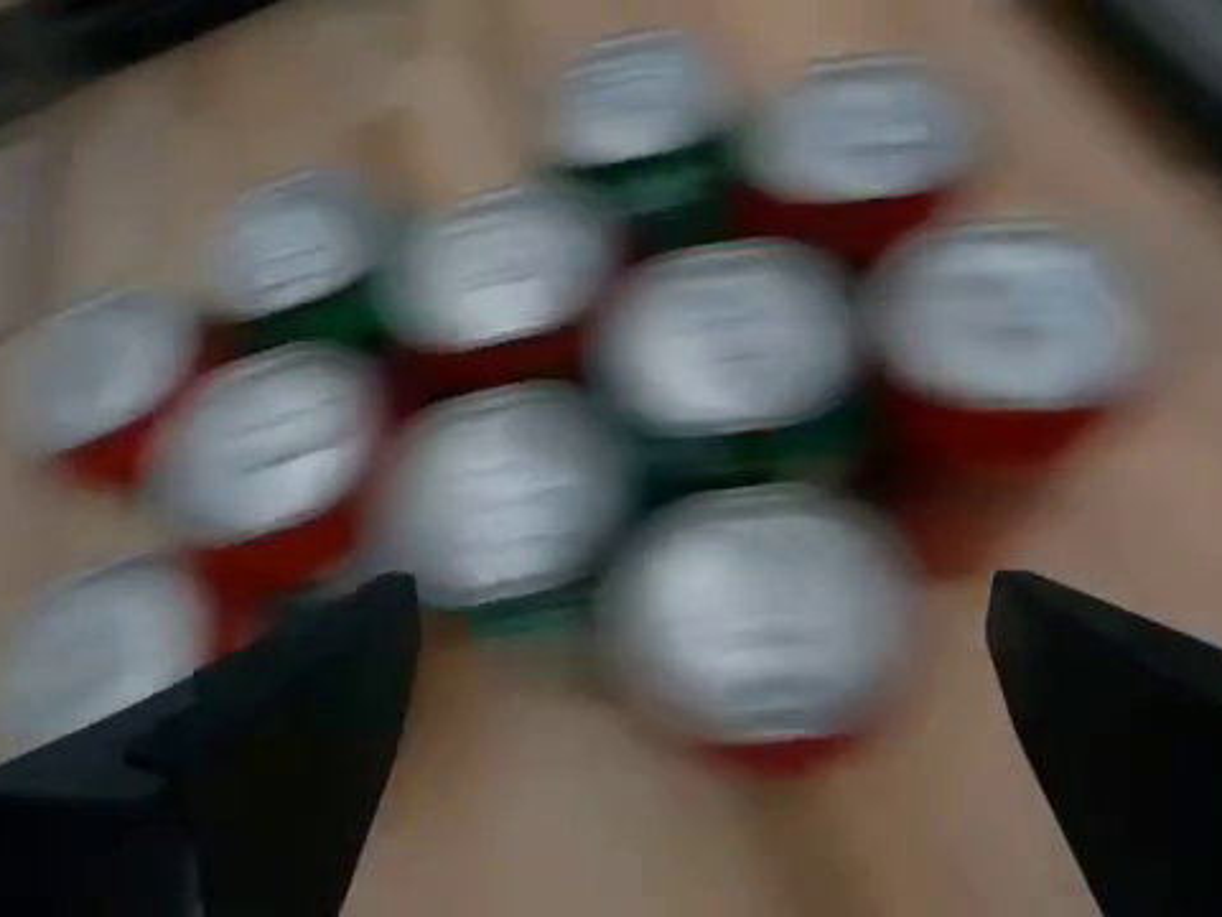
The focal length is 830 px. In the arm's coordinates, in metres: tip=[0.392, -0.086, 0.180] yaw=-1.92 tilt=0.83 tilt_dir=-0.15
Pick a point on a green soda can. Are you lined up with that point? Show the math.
Green soda can: pixel (721, 347)
Spot straight below the gripper: (728, 692)
Gap right in the picture ~ 0.003 m
Gap up in the picture ~ 0.080 m
Picture right, in the arm's axes = (cos(yaw), sin(yaw)) = (cos(-1.92), sin(-1.92)) = (-0.342, -0.940)
Picture up, in the arm's axes = (-sin(yaw), cos(yaw)) = (0.940, -0.342)
Move = gap right * picture right + gap up * picture up = 0.003 * (-0.342, -0.940) + 0.080 * (0.940, -0.342) = (0.074, -0.030) m
Goal = tip + move = (0.392, -0.086) + (0.074, -0.030) = (0.466, -0.116) m
Distance to move = sqrt(0.074**2 + (-0.030)**2) = 0.080 m
Lined up (within 0.02 m)? 0.080 >= 0.02, so no
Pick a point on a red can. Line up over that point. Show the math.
Red can: pixel (118, 357)
Spot straight below the gripper: (728, 692)
Gap right in the picture ~ -0.167 m
Gap up in the picture ~ 0.097 m
Picture right, in the arm's axes = (cos(yaw), sin(yaw)) = (cos(-1.92), sin(-1.92)) = (-0.342, -0.940)
Picture up, in the arm's axes = (-sin(yaw), cos(yaw)) = (0.940, -0.342)
Move = gap right * picture right + gap up * picture up = -0.167 * (-0.342, -0.940) + 0.097 * (0.940, -0.342) = (0.148, 0.124) m
Goal = tip + move = (0.392, -0.086) + (0.148, 0.124) = (0.540, 0.038) m
Distance to move = sqrt(0.148**2 + 0.124**2) = 0.193 m
Lined up before the move (within 0.02 m)? 0.193 >= 0.02, so no
